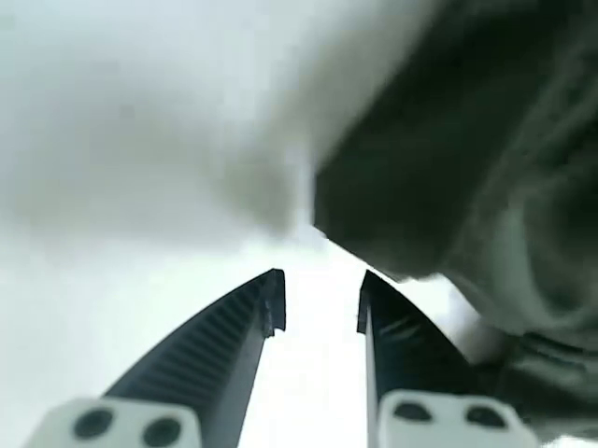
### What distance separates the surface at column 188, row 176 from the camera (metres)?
approx. 0.130 metres

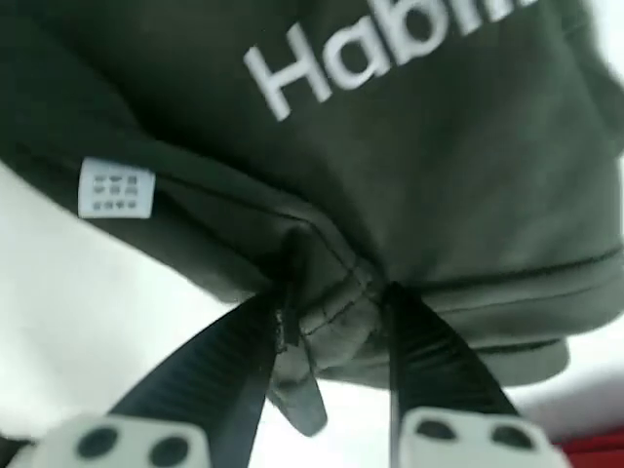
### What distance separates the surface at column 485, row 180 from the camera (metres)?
approx. 0.121 metres

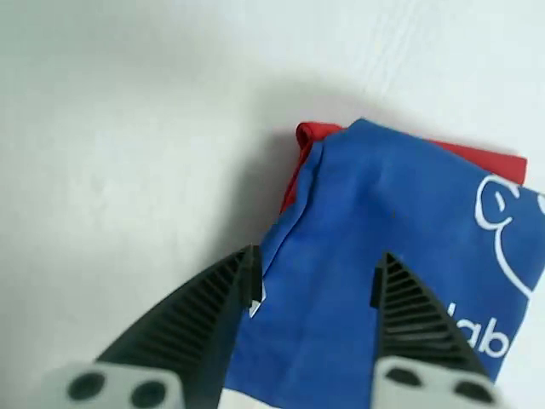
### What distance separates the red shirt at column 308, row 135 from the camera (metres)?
approx. 0.185 metres

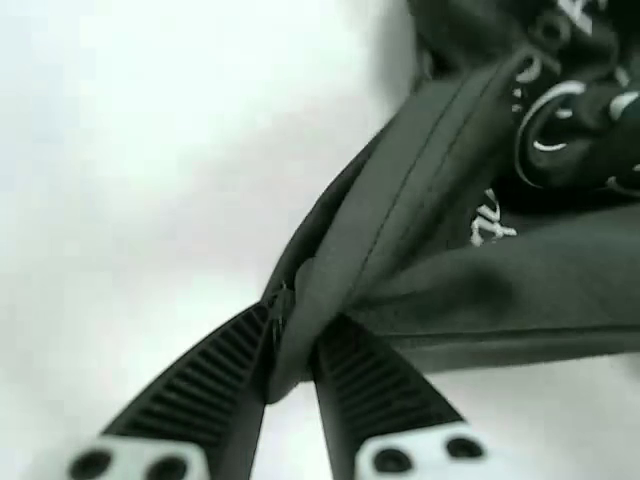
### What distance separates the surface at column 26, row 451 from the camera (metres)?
approx. 0.257 metres

